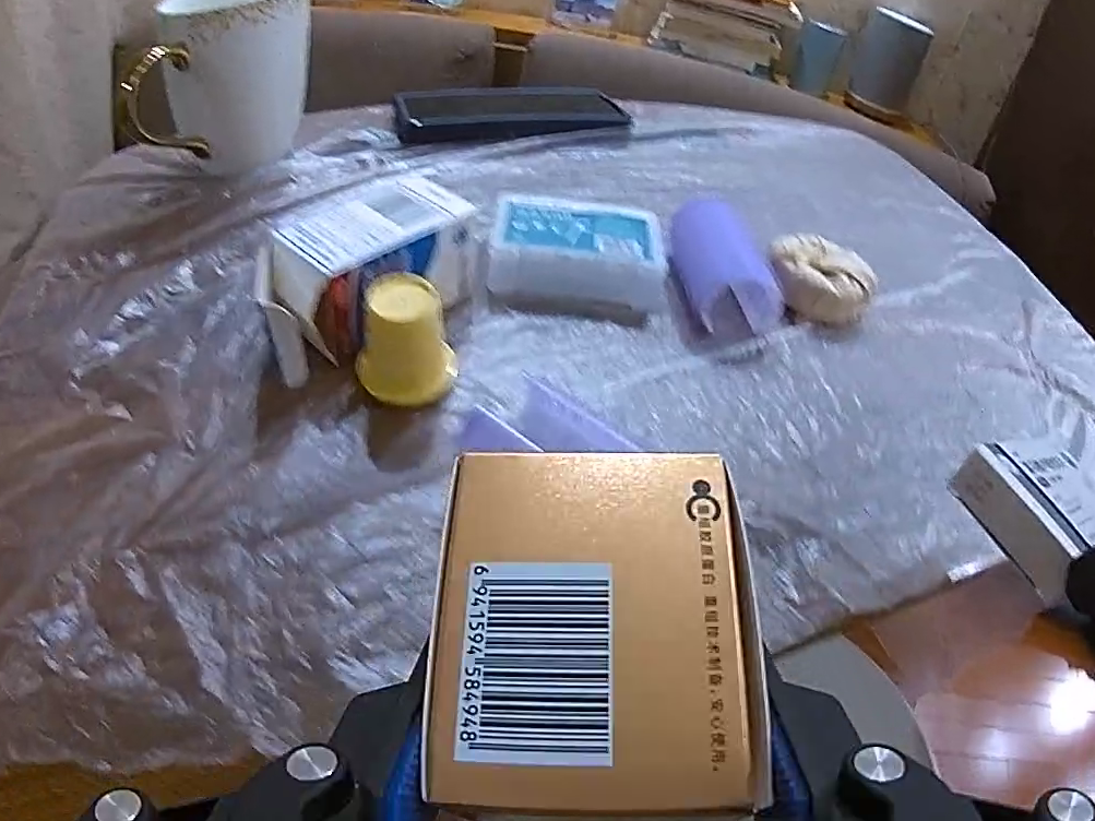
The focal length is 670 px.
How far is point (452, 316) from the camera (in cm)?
27.5
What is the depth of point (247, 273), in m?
0.273
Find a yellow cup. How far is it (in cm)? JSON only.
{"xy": [404, 341], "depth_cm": 21.7}
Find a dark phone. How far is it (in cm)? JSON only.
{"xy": [511, 111], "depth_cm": 38.6}
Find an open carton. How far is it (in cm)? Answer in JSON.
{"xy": [369, 253], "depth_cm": 22.4}
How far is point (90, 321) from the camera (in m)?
0.239
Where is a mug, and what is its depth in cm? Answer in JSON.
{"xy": [238, 73], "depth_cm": 26.9}
